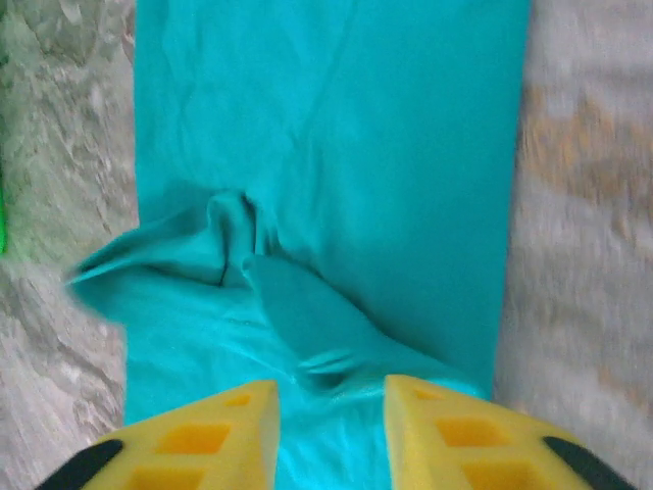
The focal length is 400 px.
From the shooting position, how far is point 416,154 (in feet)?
0.49

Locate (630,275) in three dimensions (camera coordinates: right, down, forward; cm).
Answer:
(9.2, 0.9, 12.1)

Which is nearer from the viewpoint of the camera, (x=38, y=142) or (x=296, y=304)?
(x=296, y=304)

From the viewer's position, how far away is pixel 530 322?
5.42 inches

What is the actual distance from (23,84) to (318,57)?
0.31 m

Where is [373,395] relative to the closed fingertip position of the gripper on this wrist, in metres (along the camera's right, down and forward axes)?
(0.018, 0.026, 0.069)

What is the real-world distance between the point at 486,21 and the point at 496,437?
0.13 meters

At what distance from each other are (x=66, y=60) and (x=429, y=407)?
352 mm

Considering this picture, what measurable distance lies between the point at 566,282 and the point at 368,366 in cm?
7.7

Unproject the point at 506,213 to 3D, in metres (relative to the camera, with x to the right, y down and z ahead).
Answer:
(0.062, -0.011, 0.137)

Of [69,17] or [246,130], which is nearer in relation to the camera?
[246,130]

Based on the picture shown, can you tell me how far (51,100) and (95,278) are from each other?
17.7 centimetres

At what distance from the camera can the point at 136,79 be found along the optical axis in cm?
24.0

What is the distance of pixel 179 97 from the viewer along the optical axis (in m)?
0.22

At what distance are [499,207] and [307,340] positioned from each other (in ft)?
0.29

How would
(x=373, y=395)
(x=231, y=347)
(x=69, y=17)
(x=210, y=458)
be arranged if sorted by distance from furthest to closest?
1. (x=69, y=17)
2. (x=231, y=347)
3. (x=373, y=395)
4. (x=210, y=458)

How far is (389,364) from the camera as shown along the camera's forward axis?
0.15m

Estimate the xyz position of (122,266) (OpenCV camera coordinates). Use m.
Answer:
(-0.118, 0.012, 0.229)

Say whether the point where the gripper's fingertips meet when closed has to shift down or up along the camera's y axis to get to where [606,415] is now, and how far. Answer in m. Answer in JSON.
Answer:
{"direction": "down", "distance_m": 0.020}

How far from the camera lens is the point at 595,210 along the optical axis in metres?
0.12

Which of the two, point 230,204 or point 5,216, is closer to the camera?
point 230,204

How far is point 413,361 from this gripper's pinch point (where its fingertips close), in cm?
6.6

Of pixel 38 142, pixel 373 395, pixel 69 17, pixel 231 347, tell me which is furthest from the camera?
pixel 38 142

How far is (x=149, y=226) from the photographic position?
0.736 feet

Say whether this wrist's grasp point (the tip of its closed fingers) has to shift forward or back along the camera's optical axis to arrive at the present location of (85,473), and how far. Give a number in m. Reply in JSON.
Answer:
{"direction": "back", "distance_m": 0.037}

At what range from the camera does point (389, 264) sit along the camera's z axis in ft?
0.53

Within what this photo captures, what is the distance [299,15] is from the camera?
0.17 metres
